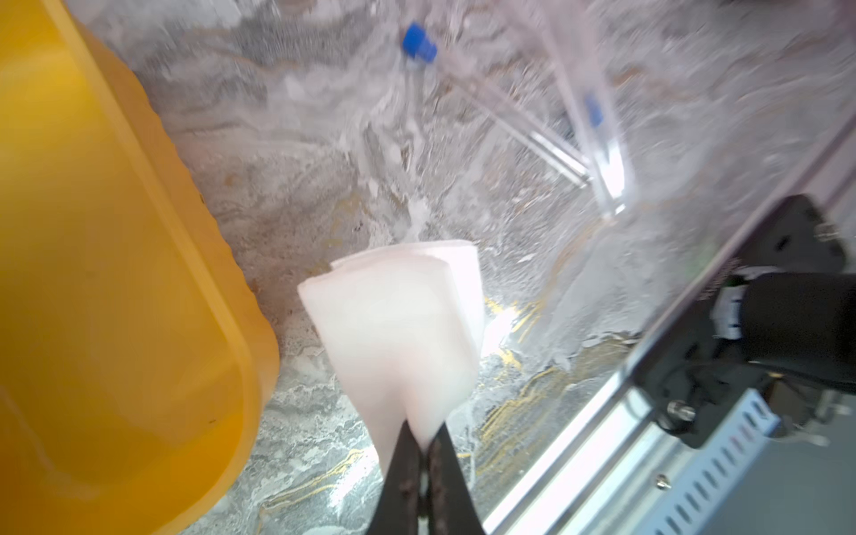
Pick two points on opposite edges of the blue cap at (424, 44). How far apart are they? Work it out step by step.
Actual size ≈ 2.2 cm
Opposite edges: (404, 36), (437, 50)
Size in pixels = √((437 - 404)² + (50 - 36)²) = 36 px
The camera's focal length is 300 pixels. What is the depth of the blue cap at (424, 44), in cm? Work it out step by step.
Depth = focal length × actual size / size in pixels = 300 × 2.2 / 36 = 18.3 cm
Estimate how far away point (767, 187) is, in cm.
23.9
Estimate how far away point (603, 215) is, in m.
0.219
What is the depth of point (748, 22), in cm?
23.9
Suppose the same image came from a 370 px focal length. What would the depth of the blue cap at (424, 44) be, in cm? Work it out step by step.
Depth = focal length × actual size / size in pixels = 370 × 2.2 / 36 = 22.6 cm
